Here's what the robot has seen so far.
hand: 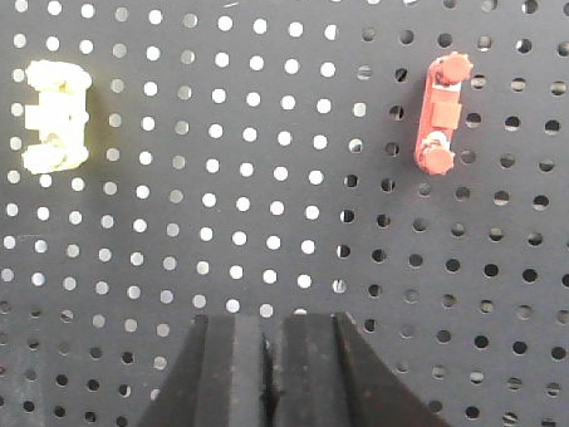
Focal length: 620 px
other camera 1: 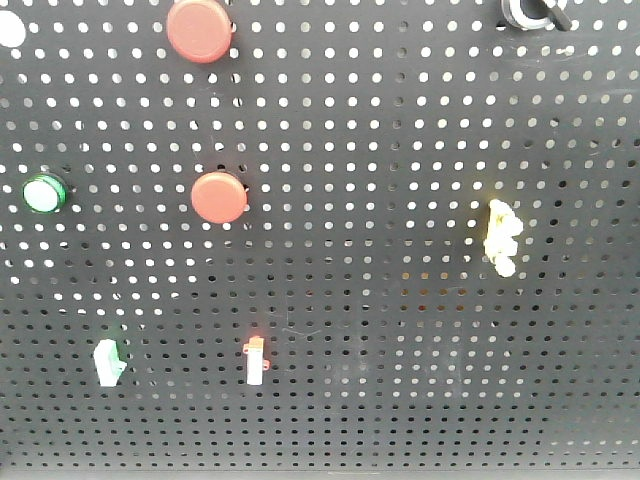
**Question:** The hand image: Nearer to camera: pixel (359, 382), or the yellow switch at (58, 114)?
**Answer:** pixel (359, 382)

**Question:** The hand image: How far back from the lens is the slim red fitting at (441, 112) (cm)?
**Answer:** approximately 25.5 cm

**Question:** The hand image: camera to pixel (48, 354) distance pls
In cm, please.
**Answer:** approximately 30.7 cm

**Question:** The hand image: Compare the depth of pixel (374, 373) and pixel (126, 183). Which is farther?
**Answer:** pixel (126, 183)

